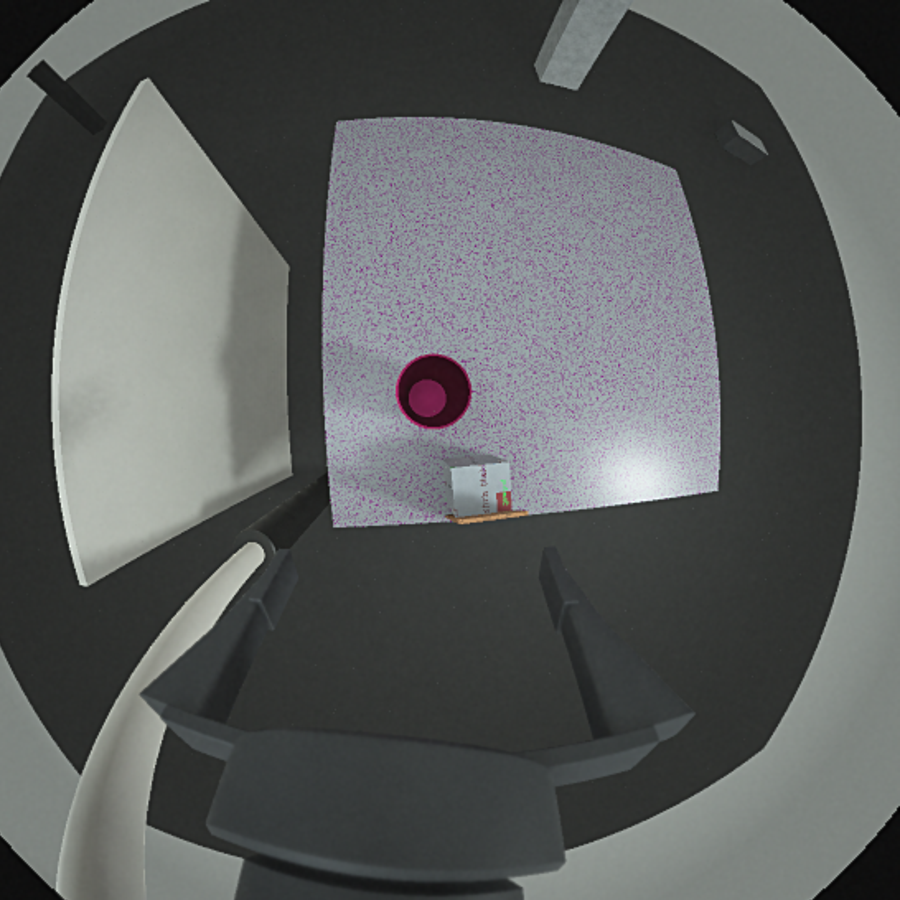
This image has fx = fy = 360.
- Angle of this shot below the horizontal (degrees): 82 degrees
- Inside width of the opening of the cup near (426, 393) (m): 0.092 m
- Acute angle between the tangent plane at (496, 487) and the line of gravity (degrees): 90 degrees
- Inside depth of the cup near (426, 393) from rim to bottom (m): 0.139 m
